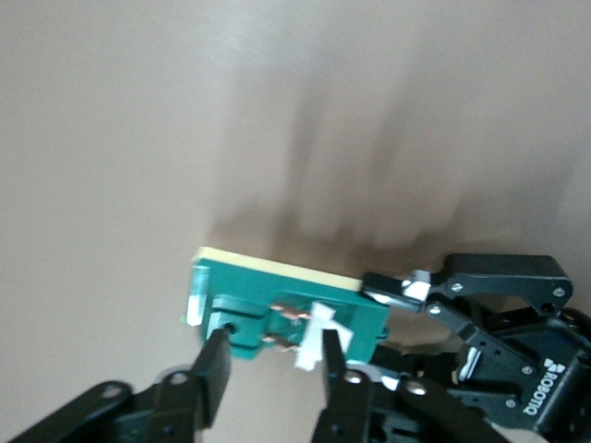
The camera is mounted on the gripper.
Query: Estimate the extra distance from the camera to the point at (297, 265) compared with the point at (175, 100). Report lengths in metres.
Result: ~0.036 metres
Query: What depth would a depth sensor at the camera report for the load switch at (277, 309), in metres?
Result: ~0.200 metres
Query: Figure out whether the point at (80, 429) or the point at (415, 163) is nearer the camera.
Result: the point at (80, 429)
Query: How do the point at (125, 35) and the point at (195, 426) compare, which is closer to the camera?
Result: the point at (195, 426)
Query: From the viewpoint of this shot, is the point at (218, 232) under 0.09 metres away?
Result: no
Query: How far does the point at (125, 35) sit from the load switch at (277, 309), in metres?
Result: ~0.167 metres
